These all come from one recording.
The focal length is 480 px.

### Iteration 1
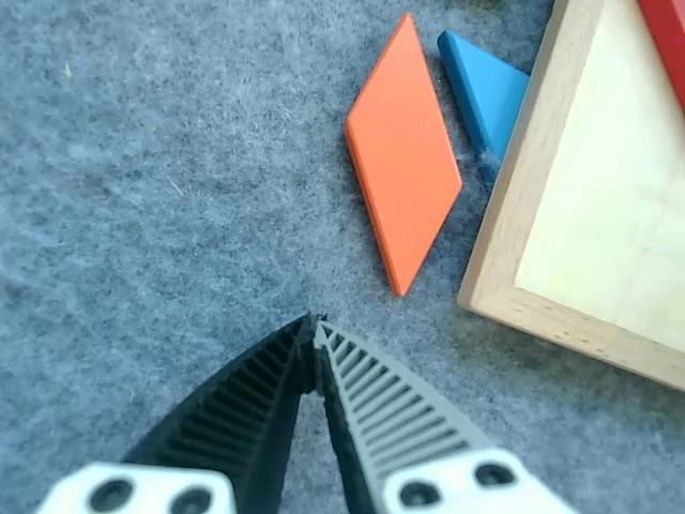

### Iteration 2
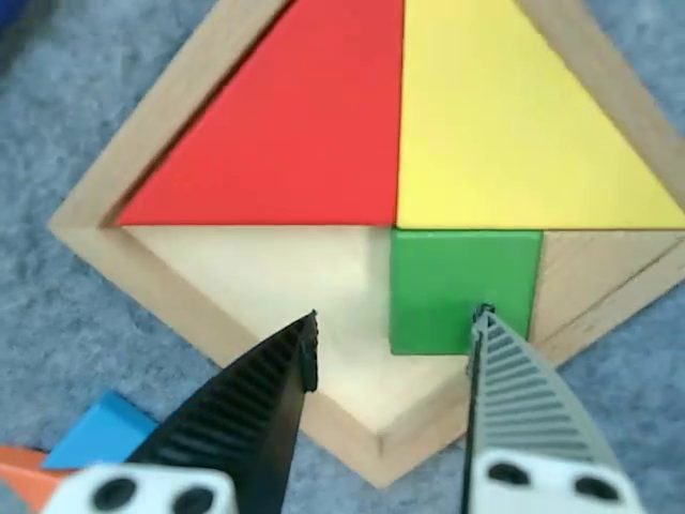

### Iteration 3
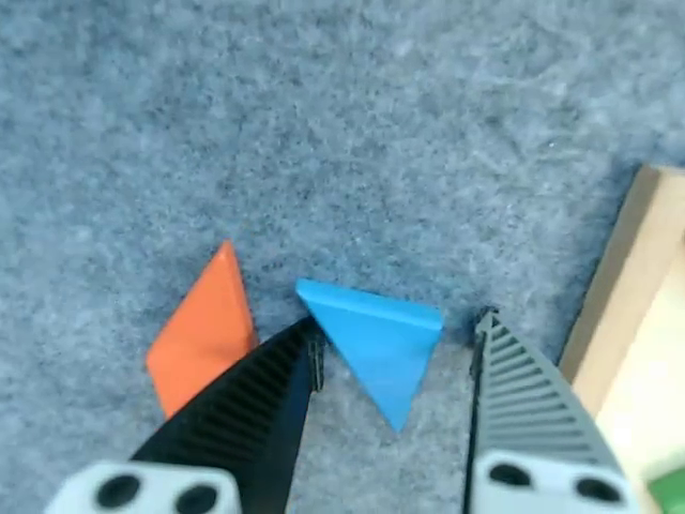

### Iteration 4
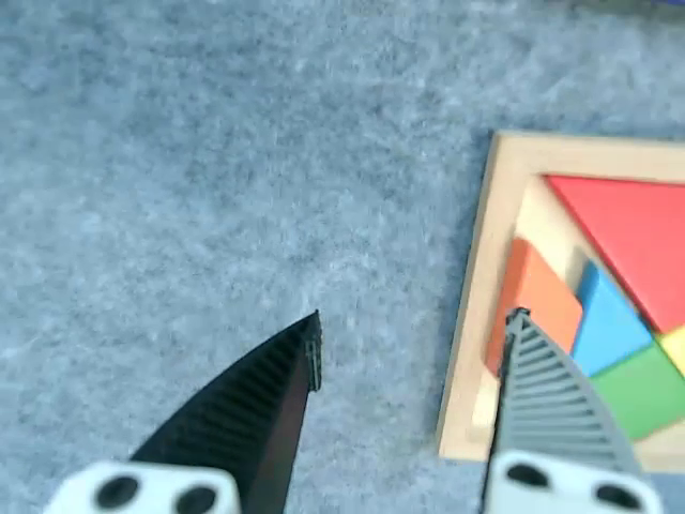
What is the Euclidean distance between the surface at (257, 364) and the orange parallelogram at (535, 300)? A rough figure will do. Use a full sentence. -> The surface at (257, 364) and the orange parallelogram at (535, 300) sit about 9 centimeters from each other.
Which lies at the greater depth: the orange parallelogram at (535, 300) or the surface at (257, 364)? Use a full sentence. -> Measured from the camera, the farther of the orange parallelogram at (535, 300) and the surface at (257, 364) is the orange parallelogram at (535, 300).
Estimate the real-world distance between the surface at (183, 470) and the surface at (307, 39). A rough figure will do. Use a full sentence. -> The distance from the surface at (183, 470) to the surface at (307, 39) is 11 centimeters.
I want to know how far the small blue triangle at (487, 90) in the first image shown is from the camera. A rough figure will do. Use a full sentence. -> In camera coordinates, the small blue triangle at (487, 90) in the first image shown has a depth of 13 centimeters.
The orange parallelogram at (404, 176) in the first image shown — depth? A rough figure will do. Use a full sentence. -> The camera is separated from the orange parallelogram at (404, 176) in the first image shown by 13 centimeters.
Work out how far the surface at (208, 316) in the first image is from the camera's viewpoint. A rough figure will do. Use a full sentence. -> From where the picture was taken, the surface at (208, 316) in the first image is about 13 centimeters away.
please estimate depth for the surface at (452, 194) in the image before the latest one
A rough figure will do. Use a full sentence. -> The surface at (452, 194) in the image before the latest one sits 10 centimeters from the camera.
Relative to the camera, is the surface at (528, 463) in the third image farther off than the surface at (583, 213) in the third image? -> no
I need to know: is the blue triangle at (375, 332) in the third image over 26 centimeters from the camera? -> no
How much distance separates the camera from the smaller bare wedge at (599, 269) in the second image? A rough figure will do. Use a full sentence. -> The smaller bare wedge at (599, 269) in the second image sits 12 centimeters from the camera.
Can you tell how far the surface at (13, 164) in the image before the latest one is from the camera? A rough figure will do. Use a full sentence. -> The z-distance from the camera to the surface at (13, 164) in the image before the latest one is 10 centimeters.
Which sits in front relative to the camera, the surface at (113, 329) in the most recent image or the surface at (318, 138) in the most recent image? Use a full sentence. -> Looking at the surface at (113, 329) in the most recent image and the surface at (318, 138) in the most recent image, what sits nearer the lens is the surface at (318, 138) in the most recent image.
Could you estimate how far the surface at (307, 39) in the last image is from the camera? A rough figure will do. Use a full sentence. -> From where the picture was taken, the surface at (307, 39) in the last image is about 13 centimeters away.
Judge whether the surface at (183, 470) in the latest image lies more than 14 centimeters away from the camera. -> no
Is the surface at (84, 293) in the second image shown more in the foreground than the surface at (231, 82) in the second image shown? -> no
